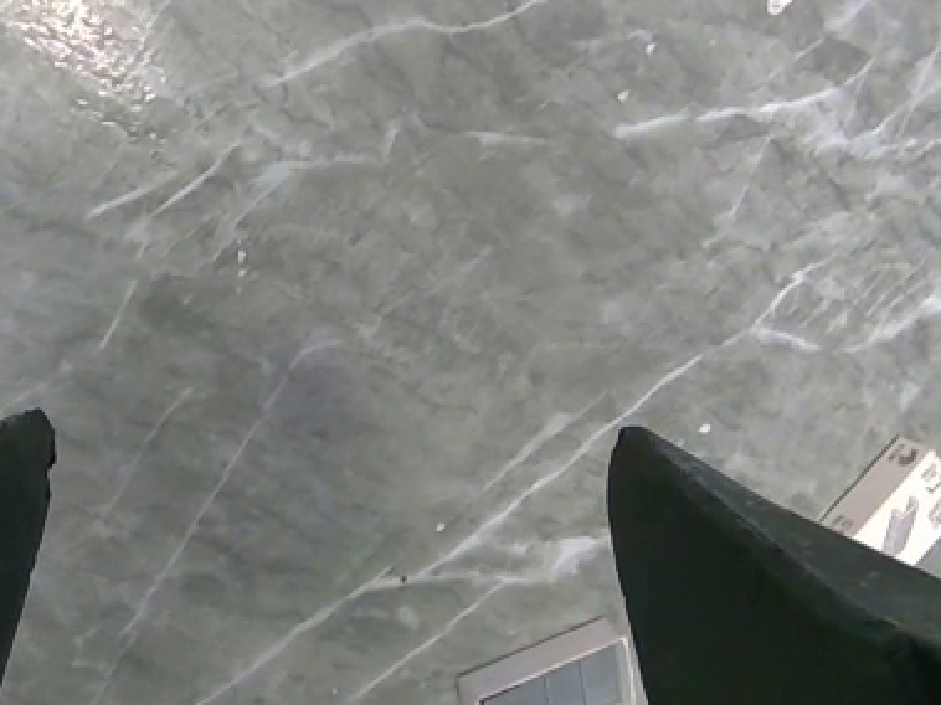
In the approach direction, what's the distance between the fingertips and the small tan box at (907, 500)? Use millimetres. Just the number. 86
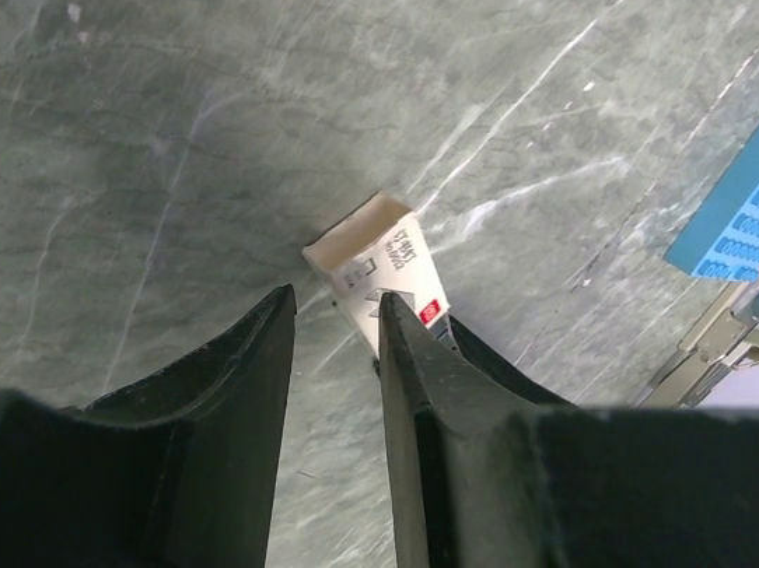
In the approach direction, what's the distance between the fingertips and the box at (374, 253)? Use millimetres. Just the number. 14
